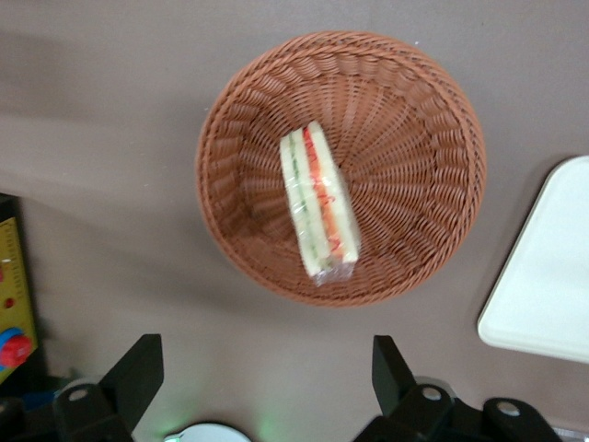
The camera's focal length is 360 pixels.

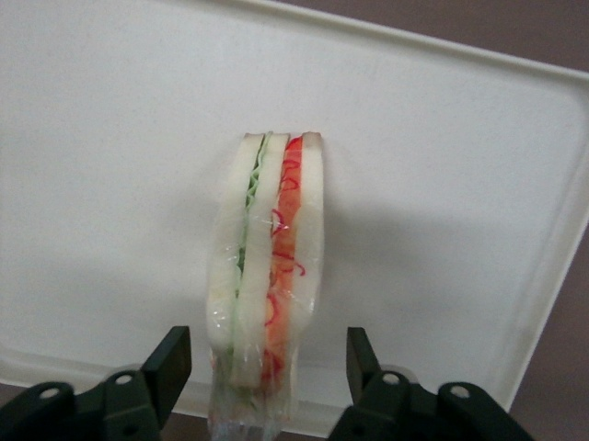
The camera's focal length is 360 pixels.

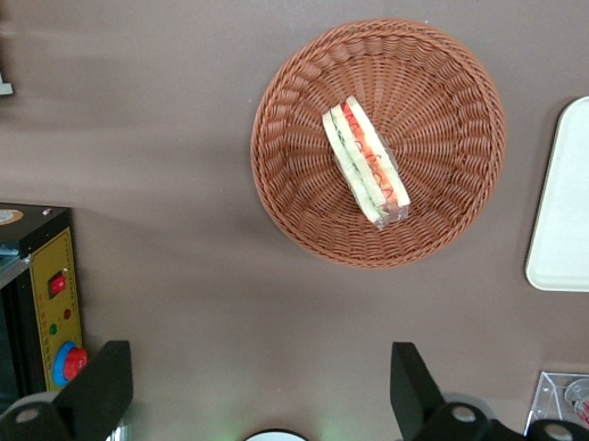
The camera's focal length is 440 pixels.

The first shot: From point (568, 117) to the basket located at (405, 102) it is 17 cm.
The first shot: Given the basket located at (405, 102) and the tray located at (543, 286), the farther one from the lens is the tray.
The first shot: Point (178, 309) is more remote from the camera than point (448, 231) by 14 cm.
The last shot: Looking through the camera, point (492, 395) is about 69 cm away.
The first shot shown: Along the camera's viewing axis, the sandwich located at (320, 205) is 33 cm out.
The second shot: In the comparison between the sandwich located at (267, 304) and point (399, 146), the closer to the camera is the sandwich located at (267, 304).
